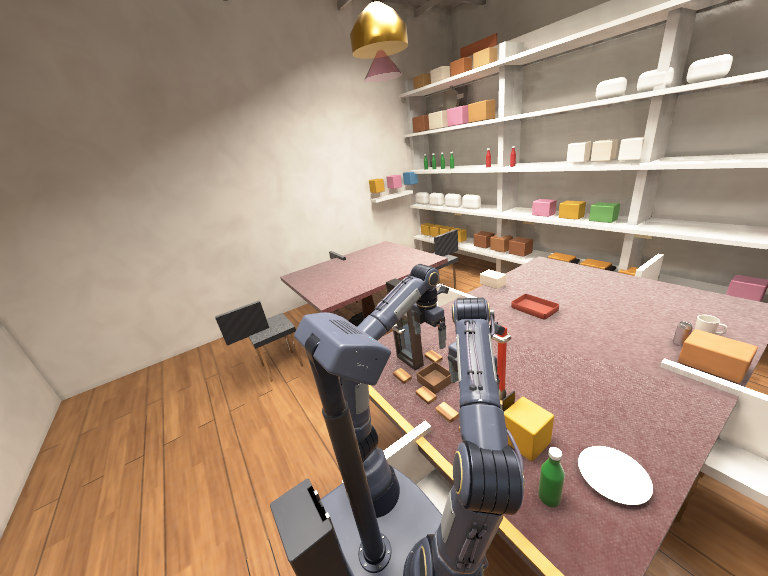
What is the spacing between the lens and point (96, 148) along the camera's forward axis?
2.881 m

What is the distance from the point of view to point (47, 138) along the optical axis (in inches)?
106.12

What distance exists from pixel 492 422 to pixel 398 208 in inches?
187.05

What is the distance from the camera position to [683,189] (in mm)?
2709

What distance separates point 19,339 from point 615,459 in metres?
4.702

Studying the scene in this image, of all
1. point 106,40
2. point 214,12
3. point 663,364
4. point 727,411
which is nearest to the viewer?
point 727,411

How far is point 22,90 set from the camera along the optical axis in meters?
2.547

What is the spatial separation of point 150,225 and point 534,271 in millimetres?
3879

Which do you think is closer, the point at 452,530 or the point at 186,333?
the point at 452,530

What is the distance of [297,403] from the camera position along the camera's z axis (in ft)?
8.972

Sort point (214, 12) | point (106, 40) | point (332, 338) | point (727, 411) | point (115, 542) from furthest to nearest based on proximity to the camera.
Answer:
point (214, 12), point (106, 40), point (115, 542), point (727, 411), point (332, 338)

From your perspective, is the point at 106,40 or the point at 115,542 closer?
the point at 115,542

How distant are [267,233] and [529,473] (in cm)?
372.9

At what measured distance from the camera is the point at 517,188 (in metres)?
3.908

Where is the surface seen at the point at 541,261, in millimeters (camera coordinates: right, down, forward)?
(1493, -251, 2928)

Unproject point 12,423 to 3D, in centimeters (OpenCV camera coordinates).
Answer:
(-299.7, 109.3, 249.1)

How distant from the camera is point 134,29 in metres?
2.809

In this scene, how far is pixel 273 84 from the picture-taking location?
11.624 ft

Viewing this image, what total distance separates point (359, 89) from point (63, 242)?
12.134 feet

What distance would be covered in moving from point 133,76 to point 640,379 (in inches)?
179.22

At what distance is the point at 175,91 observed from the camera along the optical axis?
3084 millimetres

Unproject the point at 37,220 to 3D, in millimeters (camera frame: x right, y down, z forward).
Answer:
(-3137, -611, 2796)
